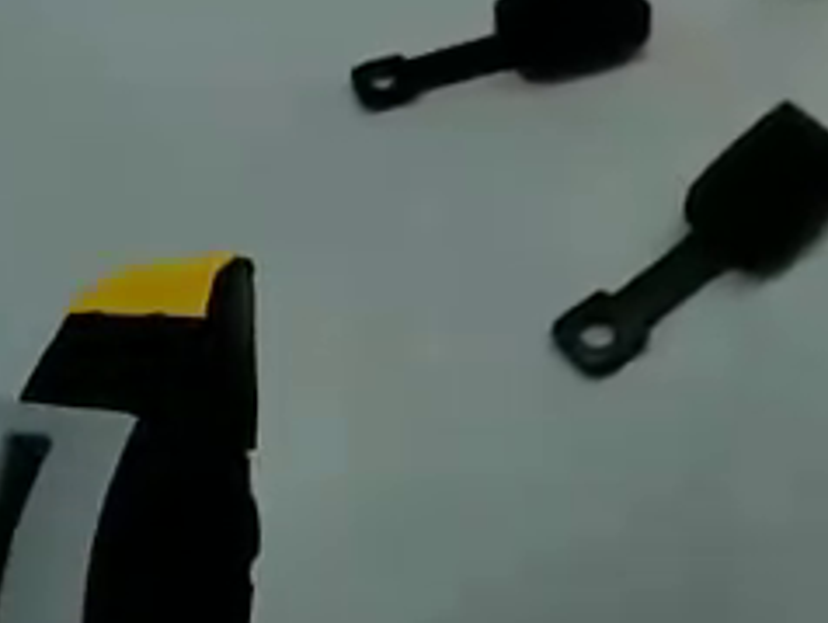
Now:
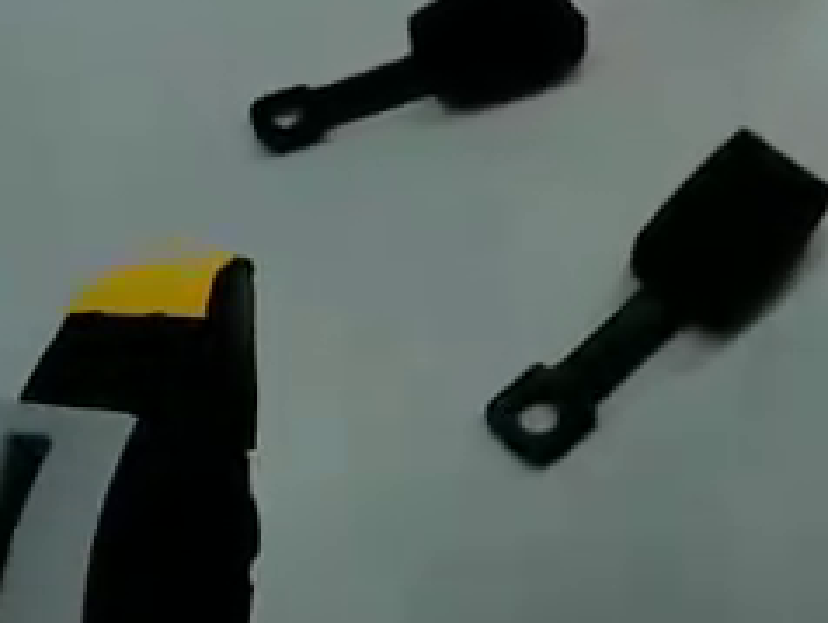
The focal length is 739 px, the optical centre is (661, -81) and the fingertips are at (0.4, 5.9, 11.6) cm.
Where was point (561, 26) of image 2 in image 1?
[629, 11]
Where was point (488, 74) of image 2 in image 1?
[563, 51]
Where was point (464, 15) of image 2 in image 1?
[541, 0]
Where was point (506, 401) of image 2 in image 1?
[570, 320]
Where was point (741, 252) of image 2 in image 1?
[779, 202]
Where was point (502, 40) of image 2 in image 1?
[576, 22]
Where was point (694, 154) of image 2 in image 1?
[741, 121]
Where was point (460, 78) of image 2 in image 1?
[538, 54]
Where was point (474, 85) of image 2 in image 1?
[551, 60]
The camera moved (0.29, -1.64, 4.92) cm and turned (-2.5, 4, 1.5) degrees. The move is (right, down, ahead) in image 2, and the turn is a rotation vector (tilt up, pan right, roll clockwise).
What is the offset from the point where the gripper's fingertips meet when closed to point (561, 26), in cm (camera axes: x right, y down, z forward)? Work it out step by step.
In image 1: (629, 11)
Lens distortion: small
Corrected for the turn = (629, 11) rotated by (2.5, -4, -1.5) degrees = (579, -20)
Shift in y = -20 - 26 = -46 px
Pixels from centre = -20 - (-81) = 61 px
Depth = (focal length * move down - pixels from centre * move ahead) / shift = (739 * (-1.64) - 61 * 4.92) / (-46) = (-1211.96 - 300.12) / (-46) = -1512.08 / (-46) = 32.9 cm
Right of the camera = (x - centre x) * depth / focal length = (561 - 661) * 32.9 / 739 = -4.5 cm
Down from the camera = (y - centre y) * depth / focal length = (26 - (-81)) * 32.9 / 739 = 4.8 cm
From the fingertips = (right, down, depth) - fingertips = (-4.5, 4.8, 32.9) - (0.4, 5.9, 11.6) = (-4.9, -1.1, 21.3) cm
If I closed now, would that point be between the fingertips? no
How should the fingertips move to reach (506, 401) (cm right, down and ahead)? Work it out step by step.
In image 1: (570, 320)
Lens distortion: too large to triangulate
Depth: about 20.2 cm
Right of the camera: about -5.1 cm
Down from the camera: about 15.9 cm
From the fingertips = (right, down, depth) - fingertips = (-5.1, 15.9, 20.2) - (0.4, 5.9, 11.6) = (-5.5, 10.0, 8.6) cm
If I closed now, would that point be between the fingertips? no
